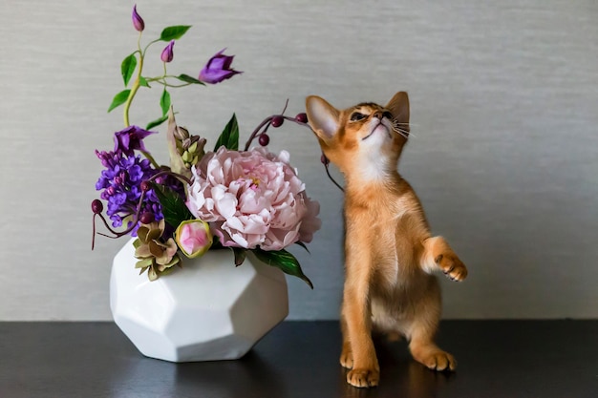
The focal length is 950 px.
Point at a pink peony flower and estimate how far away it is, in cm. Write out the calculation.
Location: (252, 199)
Opposite edges: (193, 175), (319, 227)
Span in pixels = √((319 − 193)² + (227 − 175)²) = 136 px
Physical span ≈ 12.4 cm
Distance = focal length × physical span / span in pixels = 950 × 12.4 / 136 = 86.6 cm
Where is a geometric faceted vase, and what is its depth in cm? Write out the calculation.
Location: (198, 305)
Opposite edges: (110, 307), (288, 303)
Span in pixels = √((288 − 110)² + (307 − 303)²) = 178 px
Physical span ≈ 16.4 cm
Distance = focal length × physical span / span in pixels = 950 × 16.4 / 178 = 87.5 cm
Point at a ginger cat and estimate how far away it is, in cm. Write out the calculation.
Location: (383, 238)
Opposite edges: (360, 106), (417, 361)
Span in pixels = √((417 − 360)² + (361 − 106)²) = 261 px
Physical span ≈ 24.4 cm
Distance = focal length × physical span / span in pixels = 950 × 24.4 / 261 = 88.8 cm
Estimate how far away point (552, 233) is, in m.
1.092
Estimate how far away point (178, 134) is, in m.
0.884
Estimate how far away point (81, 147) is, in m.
1.051
